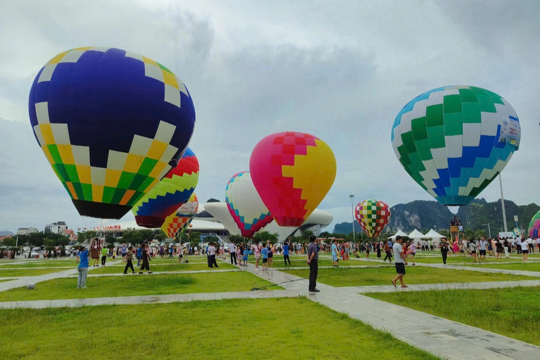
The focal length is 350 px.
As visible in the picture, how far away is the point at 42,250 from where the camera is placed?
7012 cm

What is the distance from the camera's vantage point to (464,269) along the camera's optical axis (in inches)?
622

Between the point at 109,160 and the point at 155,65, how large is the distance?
4.36 meters

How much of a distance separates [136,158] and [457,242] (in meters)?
28.6

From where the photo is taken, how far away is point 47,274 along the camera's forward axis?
18.1m

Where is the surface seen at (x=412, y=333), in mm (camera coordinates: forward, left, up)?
(5496, -2258, -2428)

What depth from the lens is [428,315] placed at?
6730mm

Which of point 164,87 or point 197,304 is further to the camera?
point 164,87

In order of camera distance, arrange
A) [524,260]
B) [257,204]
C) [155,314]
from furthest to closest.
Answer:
[257,204] > [524,260] > [155,314]

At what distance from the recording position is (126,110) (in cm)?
1241

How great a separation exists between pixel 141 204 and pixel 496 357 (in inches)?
918

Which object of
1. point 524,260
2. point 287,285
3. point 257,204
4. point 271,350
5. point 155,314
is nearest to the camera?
point 271,350

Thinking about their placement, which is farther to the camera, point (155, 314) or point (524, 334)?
point (155, 314)

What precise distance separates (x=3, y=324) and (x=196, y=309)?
367 cm

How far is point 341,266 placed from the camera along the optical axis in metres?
20.0

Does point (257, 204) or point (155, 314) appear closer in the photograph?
point (155, 314)

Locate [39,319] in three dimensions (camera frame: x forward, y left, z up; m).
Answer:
(7.12, 4.71, -2.85)

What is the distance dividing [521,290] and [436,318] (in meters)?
4.72

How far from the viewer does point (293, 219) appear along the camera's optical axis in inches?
865

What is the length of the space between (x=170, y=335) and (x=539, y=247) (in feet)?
123

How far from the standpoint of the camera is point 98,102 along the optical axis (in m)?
12.1

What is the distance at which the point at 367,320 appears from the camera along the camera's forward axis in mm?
6383

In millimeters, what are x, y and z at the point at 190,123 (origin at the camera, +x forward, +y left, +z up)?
(14789, 3366, 2423)
